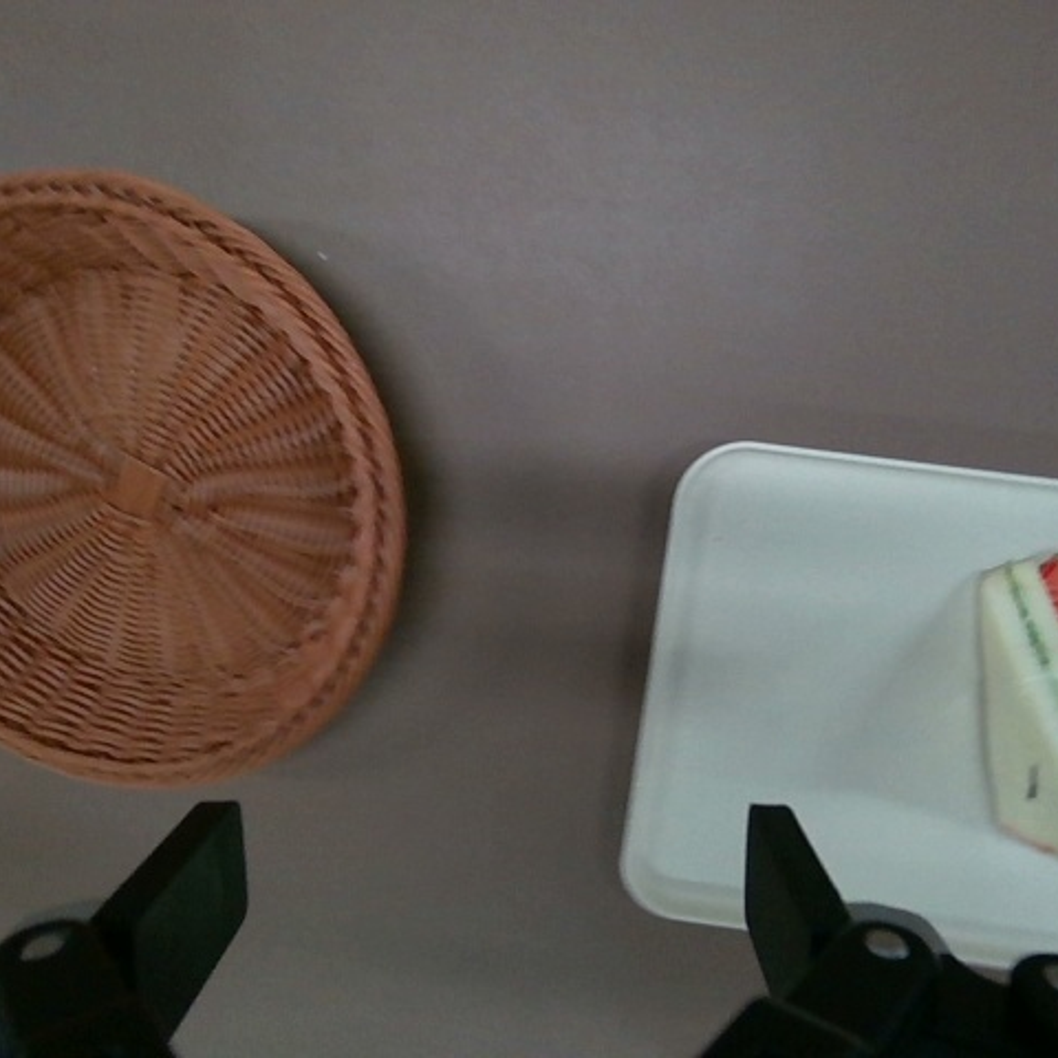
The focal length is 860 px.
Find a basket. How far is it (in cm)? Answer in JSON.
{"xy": [131, 486], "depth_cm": 43.7}
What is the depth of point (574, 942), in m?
0.491
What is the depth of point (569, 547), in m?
0.437
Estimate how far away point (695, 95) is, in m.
0.383
